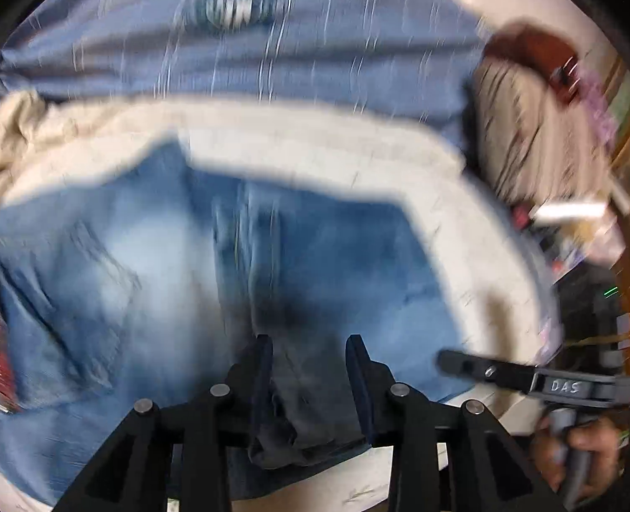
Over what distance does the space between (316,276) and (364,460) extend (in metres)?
0.141

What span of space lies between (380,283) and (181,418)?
16.3 centimetres

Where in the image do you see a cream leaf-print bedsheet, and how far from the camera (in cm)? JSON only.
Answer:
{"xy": [308, 144], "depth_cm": 29.9}

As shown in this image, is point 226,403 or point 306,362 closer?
point 226,403

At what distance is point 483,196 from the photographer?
1.452 feet

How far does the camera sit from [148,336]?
0.381ft

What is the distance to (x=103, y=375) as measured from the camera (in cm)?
8.9

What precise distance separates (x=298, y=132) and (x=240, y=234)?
0.662ft

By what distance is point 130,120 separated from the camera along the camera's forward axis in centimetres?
24.2

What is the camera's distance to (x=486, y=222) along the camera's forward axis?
36.4cm

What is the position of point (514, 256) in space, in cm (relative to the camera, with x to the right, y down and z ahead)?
(35.1, -0.7, 35.0)

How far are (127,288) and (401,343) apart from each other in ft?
0.623

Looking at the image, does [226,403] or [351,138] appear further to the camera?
[351,138]

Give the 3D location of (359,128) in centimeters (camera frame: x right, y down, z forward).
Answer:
(7.1, -20.5, 36.8)

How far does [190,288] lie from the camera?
0.144 meters

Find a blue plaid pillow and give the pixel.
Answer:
[266,52]

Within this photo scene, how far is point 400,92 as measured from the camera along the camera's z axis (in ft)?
1.345

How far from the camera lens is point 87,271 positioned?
4.33 inches

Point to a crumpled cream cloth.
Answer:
[20, 127]

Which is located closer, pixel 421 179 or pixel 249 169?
pixel 249 169
